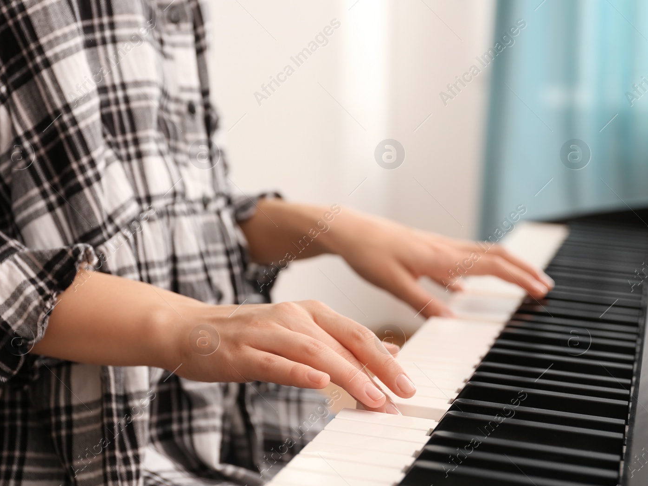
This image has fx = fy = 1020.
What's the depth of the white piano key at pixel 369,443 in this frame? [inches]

18.8

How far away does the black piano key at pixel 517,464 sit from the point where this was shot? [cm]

46.2

